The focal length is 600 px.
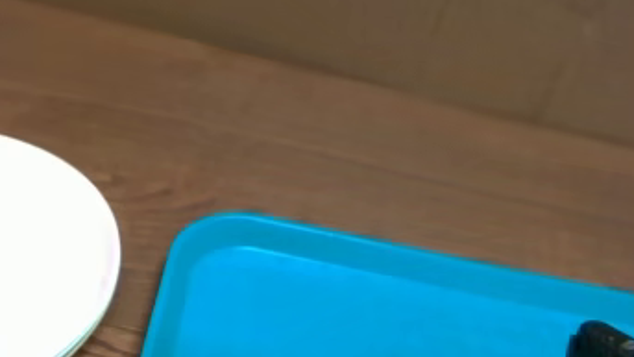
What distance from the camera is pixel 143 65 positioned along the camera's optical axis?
1.711 ft

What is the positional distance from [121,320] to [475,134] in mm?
404

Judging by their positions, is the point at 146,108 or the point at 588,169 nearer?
the point at 146,108

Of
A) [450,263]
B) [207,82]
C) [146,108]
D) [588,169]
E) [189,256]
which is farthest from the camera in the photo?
[588,169]

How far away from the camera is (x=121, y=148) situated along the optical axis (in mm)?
412

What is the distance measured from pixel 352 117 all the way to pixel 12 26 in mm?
317

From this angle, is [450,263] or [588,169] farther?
[588,169]

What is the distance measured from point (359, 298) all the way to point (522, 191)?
231 millimetres

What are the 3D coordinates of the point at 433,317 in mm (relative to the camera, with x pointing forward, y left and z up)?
(361, -67, -80)

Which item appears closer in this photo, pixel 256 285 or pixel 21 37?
pixel 256 285

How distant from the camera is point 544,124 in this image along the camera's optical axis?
2.159ft

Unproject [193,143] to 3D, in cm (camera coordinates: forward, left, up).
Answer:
(44.3, 9.3, 2.6)

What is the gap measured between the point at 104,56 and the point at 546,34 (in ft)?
1.398

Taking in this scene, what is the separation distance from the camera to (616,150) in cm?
65.2

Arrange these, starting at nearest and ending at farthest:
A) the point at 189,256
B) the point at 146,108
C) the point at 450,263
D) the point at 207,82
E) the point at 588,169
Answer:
the point at 189,256 → the point at 450,263 → the point at 146,108 → the point at 207,82 → the point at 588,169

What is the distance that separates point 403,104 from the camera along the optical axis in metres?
0.605

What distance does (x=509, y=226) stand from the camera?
472 millimetres

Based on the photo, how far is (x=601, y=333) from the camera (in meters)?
0.093

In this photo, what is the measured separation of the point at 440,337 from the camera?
1.147 feet

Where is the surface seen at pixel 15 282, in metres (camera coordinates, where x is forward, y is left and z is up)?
(0.284, 0.146, -0.050)

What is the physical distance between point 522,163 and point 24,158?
42.5cm

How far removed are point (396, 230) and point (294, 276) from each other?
3.92 inches

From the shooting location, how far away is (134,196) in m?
0.375
